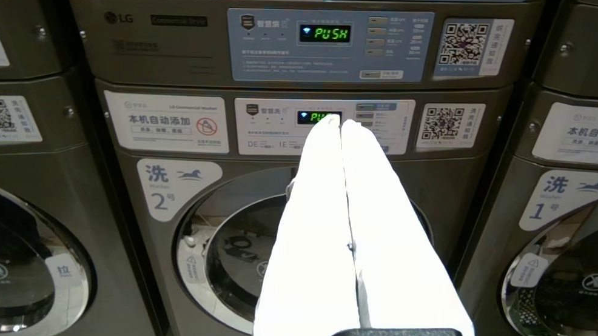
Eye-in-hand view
Q1. Is the washer located at (x=247, y=238) more in the foreground than the spot at (x=456, y=8)?
A1. no

Q2. Find the depth of the spot at (x=242, y=310). I need it in inches. Just the number.
A2. 37.2

Q3. Please determine how far apart the washer located at (x=247, y=238) and the spot at (x=107, y=8) are. I need it in inches. Just the number.
A3. 19.3

